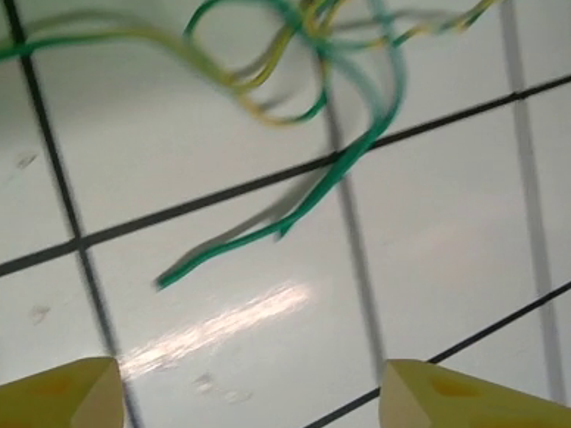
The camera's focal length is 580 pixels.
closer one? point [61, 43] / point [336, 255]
Point [61, 43] is in front.
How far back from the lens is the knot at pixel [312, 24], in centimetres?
About 20.8 cm.
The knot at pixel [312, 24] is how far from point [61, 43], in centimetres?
I get 8.9 cm.
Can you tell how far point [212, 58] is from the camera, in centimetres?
It's 19.2 cm away.
